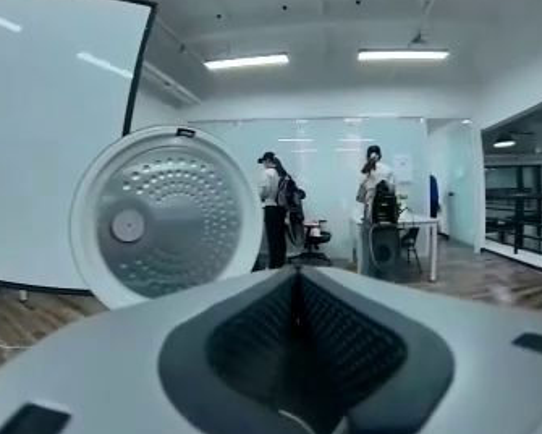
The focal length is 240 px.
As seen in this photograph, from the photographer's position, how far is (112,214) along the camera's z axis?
274 millimetres

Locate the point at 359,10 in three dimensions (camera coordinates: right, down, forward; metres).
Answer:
(1.273, -2.896, 2.513)

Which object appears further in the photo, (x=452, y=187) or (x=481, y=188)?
(x=452, y=187)

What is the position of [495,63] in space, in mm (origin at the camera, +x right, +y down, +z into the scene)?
(3654, -2216, 2446)

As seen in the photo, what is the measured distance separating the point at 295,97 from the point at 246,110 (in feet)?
3.045

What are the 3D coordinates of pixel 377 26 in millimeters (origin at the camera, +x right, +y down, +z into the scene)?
(1610, -2777, 2688)

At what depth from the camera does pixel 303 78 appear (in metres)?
3.831

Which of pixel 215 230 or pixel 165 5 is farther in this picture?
pixel 165 5

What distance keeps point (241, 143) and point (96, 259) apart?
4159 mm

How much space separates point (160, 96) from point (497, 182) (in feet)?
24.006

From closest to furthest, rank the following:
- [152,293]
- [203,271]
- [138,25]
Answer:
1. [152,293]
2. [203,271]
3. [138,25]

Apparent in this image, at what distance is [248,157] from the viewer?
13.705 ft

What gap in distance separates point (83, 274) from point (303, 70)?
452.9 cm

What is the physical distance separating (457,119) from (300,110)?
112.18 inches

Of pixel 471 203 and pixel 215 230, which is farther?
pixel 471 203

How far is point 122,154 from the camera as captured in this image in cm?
27.1

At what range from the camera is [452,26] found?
2.320 metres

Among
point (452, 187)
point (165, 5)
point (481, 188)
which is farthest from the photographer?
point (452, 187)

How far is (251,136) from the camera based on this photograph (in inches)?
163.05

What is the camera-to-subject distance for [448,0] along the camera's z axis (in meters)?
1.968

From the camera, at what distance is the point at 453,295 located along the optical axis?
2.216 m

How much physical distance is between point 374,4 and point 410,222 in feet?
10.112

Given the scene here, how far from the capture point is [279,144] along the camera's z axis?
404.5 centimetres
